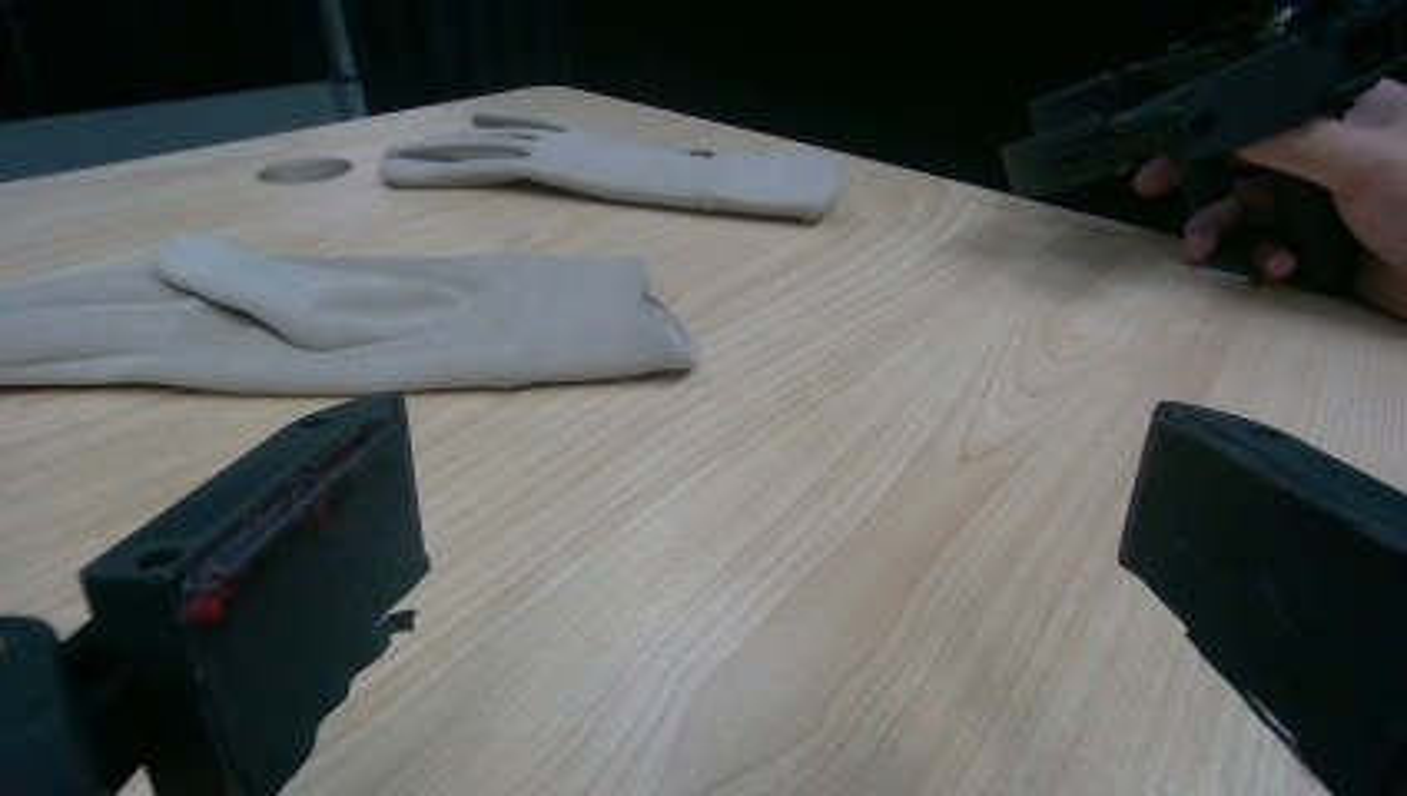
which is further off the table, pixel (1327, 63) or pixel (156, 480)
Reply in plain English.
The one that's higher is pixel (1327, 63).

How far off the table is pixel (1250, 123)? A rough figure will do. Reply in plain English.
Relative to the table, the height of pixel (1250, 123) is 3 inches.

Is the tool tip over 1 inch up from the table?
yes

